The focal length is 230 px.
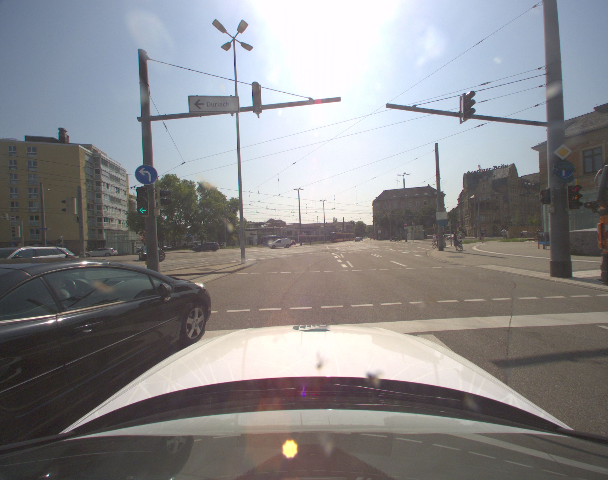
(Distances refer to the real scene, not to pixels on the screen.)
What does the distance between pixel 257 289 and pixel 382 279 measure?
4.62 meters

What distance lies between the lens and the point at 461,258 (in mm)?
15068

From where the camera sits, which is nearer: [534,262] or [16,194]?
[534,262]

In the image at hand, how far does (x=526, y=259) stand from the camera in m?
12.5

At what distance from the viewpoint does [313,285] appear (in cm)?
754

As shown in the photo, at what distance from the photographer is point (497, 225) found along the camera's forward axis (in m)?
78.9

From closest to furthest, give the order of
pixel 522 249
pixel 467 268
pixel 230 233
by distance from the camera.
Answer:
pixel 467 268 → pixel 522 249 → pixel 230 233

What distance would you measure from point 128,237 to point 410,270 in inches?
1840

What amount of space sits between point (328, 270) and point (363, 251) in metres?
13.0

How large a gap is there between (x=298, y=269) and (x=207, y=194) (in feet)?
208

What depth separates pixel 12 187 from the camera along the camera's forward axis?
146 ft

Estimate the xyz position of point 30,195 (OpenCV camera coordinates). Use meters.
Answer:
(-55.45, -8.51, 45.43)

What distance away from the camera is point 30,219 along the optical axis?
45.3 m

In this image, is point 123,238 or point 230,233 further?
point 230,233

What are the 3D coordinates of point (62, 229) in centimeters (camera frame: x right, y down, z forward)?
(-5004, -184, 4636)

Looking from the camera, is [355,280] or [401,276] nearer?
[355,280]

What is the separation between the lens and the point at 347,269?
11.7 metres

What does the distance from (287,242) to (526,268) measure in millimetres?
36407

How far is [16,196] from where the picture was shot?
44686mm

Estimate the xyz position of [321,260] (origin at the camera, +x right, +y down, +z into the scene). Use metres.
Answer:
(0.96, 1.57, 16.84)

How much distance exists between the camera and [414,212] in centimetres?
7757

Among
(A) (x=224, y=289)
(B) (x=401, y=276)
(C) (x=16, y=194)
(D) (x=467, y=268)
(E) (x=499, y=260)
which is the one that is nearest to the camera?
(A) (x=224, y=289)

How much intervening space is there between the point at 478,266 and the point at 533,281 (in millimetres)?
4264
